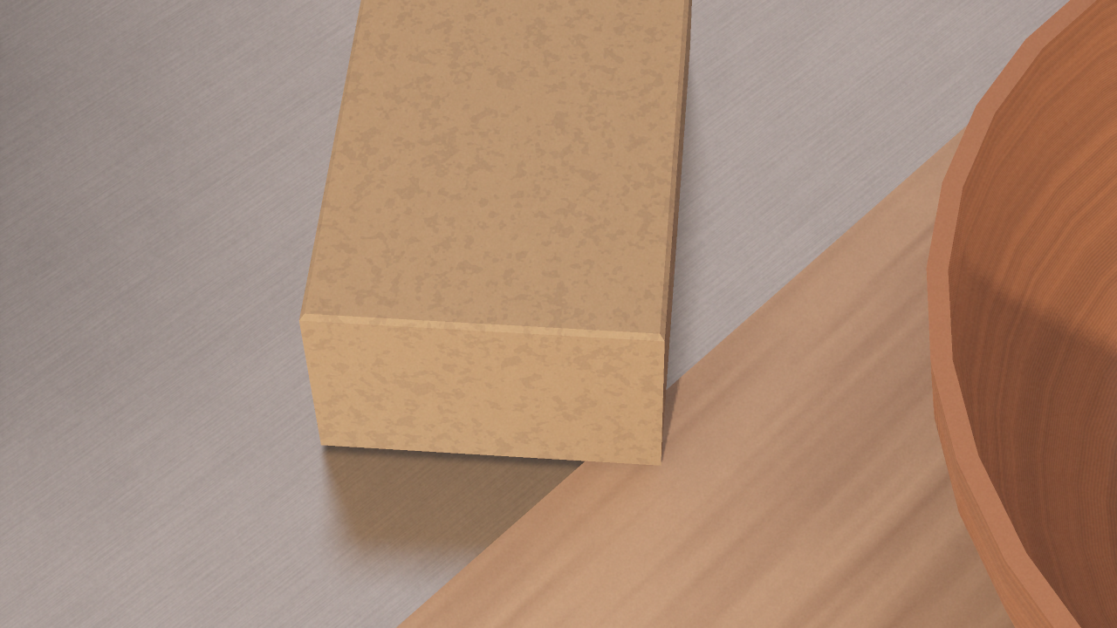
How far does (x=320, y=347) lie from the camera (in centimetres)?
36.1

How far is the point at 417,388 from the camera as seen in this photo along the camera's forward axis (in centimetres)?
36.8

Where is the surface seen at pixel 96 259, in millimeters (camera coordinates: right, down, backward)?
(-82, -10, -409)

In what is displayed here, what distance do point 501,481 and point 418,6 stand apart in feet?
0.273

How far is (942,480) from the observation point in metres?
0.377

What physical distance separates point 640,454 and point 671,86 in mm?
61

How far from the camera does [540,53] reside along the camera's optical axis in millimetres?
389

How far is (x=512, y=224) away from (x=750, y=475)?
2.26 inches

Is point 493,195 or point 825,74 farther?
point 825,74

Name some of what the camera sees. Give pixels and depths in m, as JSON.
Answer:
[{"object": "box", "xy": [502, 229], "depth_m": 0.365}]

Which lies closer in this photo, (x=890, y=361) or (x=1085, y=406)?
(x=1085, y=406)

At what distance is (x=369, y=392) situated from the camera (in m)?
0.370

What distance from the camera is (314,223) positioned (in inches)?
16.28

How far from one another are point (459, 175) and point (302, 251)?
1.92 inches

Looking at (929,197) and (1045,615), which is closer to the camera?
(1045,615)

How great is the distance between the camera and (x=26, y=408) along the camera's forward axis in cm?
39.0

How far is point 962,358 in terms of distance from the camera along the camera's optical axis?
0.336 metres

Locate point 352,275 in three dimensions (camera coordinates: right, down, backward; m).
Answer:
(-0.032, -0.006, -0.360)
